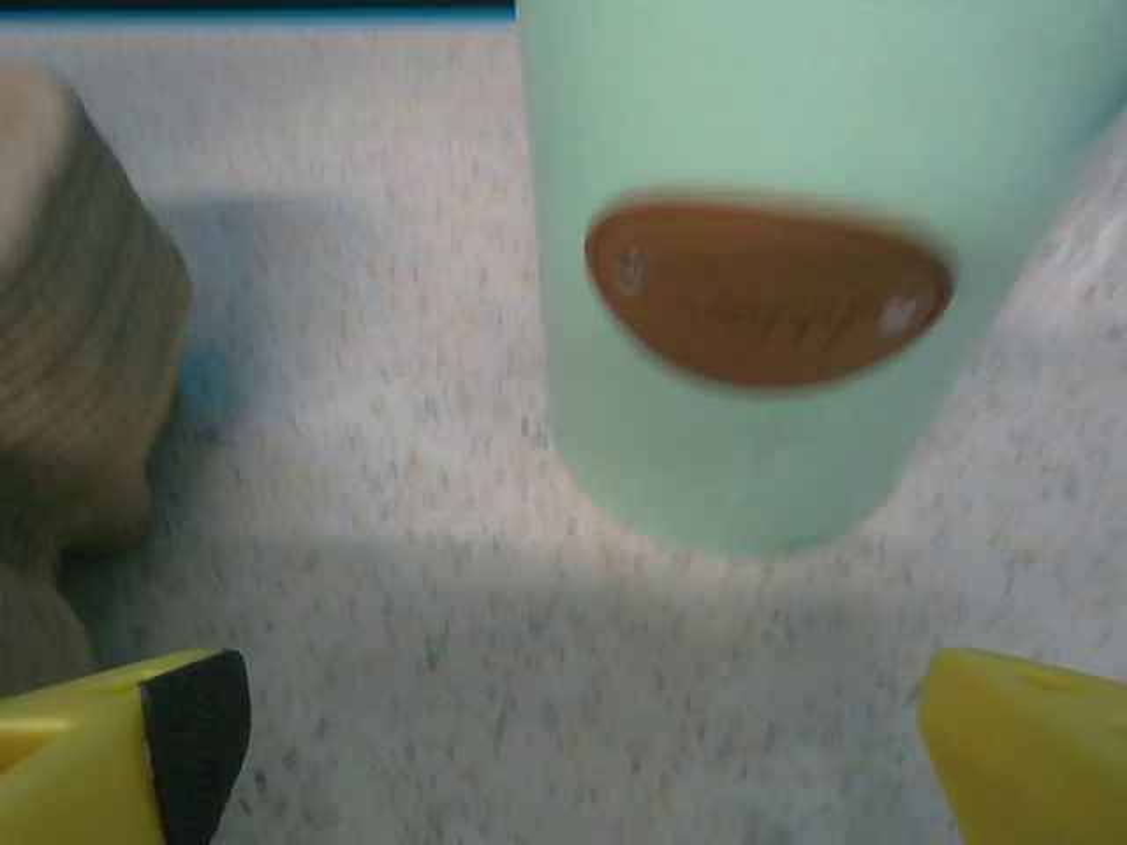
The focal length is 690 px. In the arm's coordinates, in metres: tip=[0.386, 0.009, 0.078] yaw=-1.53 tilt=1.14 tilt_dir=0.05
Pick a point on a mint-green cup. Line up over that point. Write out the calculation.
Mint-green cup: pixel (944, 118)
Where the gripper would land: (582, 793)
Offset right in the image ≈ 0.047 m
Offset up in the image ≈ 0.050 m
Image right, in the arm's axes = (cos(yaw), sin(yaw)) = (cos(-1.53), sin(-1.53)) = (0.041, -0.999)
Image up, in the arm's axes = (-sin(yaw), cos(yaw)) = (0.999, 0.041)
Move = offset right × image right + offset up × image up = 0.047 × (0.041, -0.999) + 0.050 × (0.999, 0.041) = (0.052, -0.045) m
New position = tip + move = (0.386, 0.009) + (0.052, -0.045) = (0.438, -0.036) m
Length of the move = √(0.052² + (-0.045)²) = 0.069 m
Lined up before moving (within 0.02 m)? 0.069 ≥ 0.02, so no
